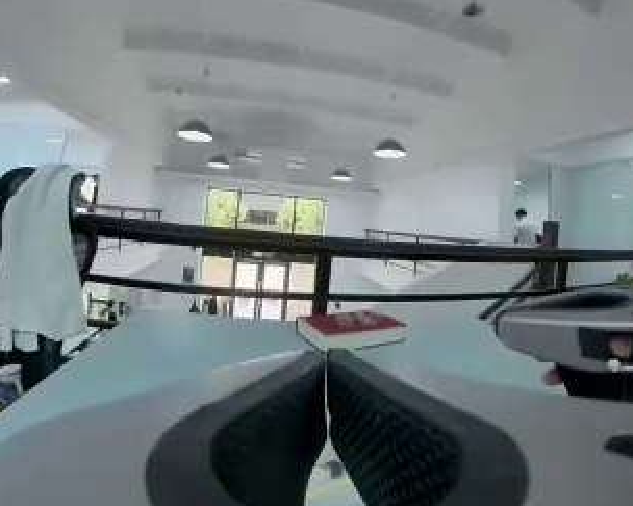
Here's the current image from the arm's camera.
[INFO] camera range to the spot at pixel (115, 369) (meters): 0.56
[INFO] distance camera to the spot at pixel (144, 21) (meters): 3.44
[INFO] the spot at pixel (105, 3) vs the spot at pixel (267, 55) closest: spot at pixel (105, 3)
